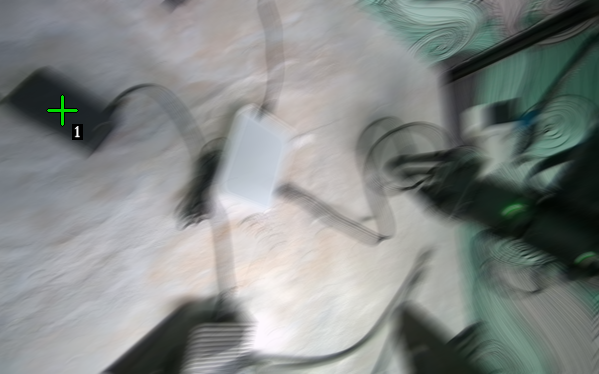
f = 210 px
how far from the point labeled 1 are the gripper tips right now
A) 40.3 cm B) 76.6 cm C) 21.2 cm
C

